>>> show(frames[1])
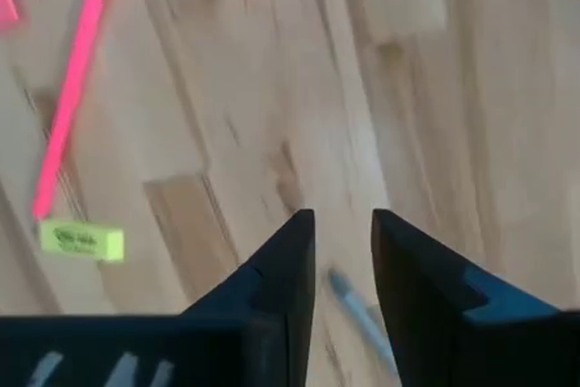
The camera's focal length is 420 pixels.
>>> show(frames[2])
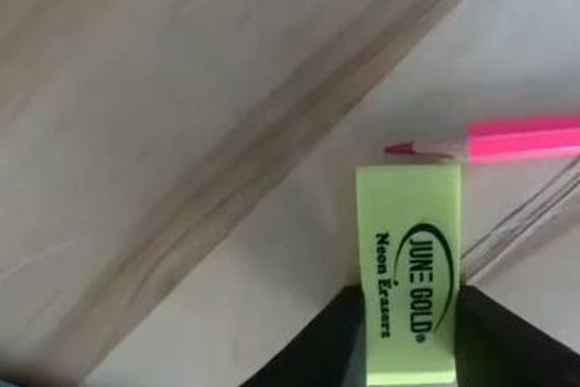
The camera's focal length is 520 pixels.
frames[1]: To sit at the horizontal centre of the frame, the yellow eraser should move right.
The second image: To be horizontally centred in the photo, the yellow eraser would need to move left.
